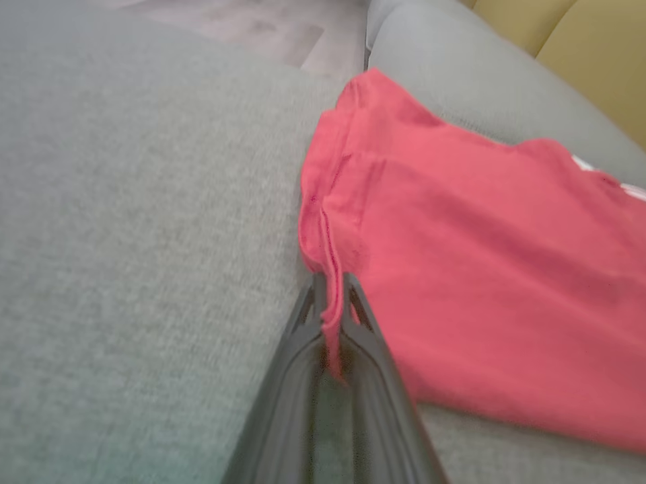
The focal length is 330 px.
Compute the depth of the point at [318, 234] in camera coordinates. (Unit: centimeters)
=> 12.1 centimeters.
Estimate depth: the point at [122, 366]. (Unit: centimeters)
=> 8.2 centimeters.
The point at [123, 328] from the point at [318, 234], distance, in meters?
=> 0.067 meters.
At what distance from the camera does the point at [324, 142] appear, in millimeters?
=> 164 millimeters.
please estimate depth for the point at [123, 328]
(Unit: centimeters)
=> 8.8 centimeters.
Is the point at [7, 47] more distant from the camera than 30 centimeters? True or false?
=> False.
